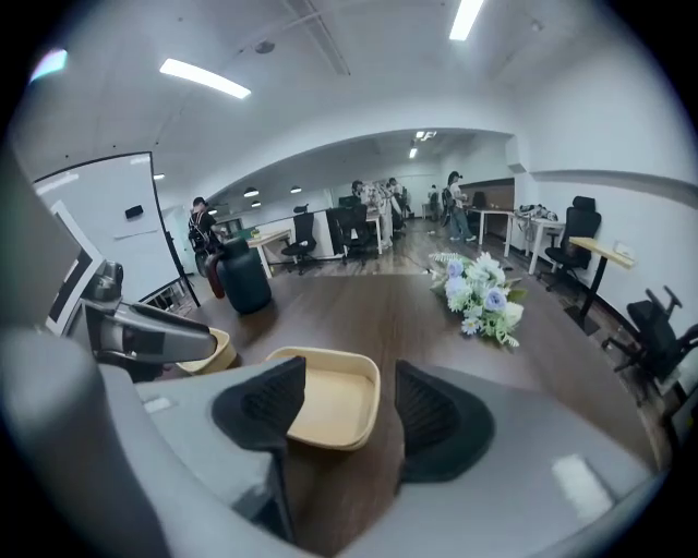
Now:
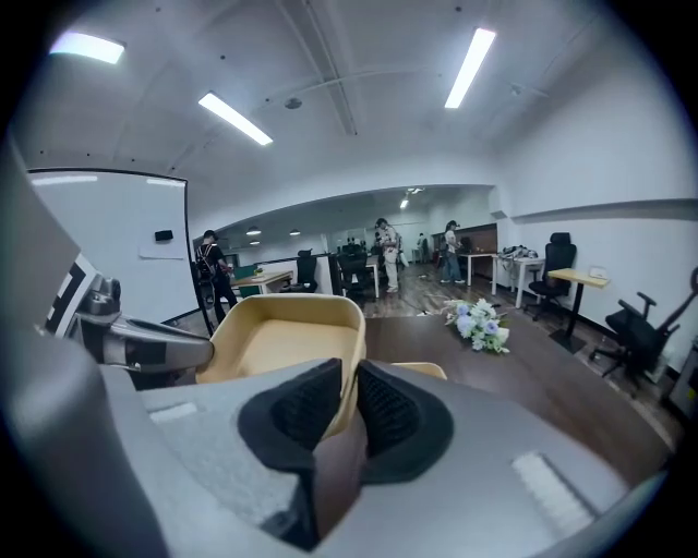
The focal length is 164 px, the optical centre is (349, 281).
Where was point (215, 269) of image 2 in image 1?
[208, 236]
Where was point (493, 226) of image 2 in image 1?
[510, 180]
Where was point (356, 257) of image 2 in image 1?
[354, 211]
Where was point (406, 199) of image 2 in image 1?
[414, 148]
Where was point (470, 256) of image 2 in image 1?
[483, 212]
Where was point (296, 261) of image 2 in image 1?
[292, 218]
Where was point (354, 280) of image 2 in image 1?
[354, 236]
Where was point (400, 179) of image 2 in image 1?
[405, 120]
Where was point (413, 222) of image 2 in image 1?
[424, 174]
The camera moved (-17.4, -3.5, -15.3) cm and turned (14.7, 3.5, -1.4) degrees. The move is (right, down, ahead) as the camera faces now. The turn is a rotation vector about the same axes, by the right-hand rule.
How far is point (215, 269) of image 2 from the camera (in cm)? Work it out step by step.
In image 1: (208, 236)
Lens distortion: too large to triangulate
Estimated depth ≈ 224.1 cm
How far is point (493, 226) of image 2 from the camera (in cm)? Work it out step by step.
In image 1: (510, 180)
Lens distortion: too large to triangulate
Estimated depth ≈ 299.3 cm
